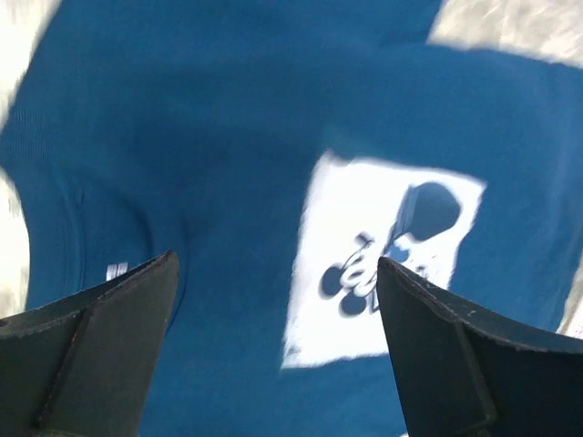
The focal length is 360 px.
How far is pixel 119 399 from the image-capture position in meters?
0.100

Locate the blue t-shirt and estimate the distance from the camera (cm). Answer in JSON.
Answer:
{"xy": [228, 164], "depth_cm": 22.6}

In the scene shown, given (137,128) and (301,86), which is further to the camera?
(301,86)

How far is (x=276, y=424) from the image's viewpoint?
30.7cm

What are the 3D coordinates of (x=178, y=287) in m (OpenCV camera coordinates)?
(-0.073, 0.044, 0.234)

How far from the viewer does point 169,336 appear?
0.240 meters

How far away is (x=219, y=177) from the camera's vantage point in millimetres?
226

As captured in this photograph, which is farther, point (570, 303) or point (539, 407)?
point (570, 303)

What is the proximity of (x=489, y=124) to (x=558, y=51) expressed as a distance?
0.362ft

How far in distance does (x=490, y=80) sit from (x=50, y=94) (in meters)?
0.333

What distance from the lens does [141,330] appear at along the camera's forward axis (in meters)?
0.113

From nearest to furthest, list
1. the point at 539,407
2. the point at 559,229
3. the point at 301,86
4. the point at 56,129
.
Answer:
the point at 539,407 → the point at 56,129 → the point at 301,86 → the point at 559,229

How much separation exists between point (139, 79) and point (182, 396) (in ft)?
0.702

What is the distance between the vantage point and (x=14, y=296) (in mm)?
193

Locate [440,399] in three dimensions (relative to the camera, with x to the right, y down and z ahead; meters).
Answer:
(0.037, 0.043, 0.086)

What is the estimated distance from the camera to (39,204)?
0.612 feet

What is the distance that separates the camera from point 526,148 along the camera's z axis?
36.2 centimetres

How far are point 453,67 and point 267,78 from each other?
0.545 ft
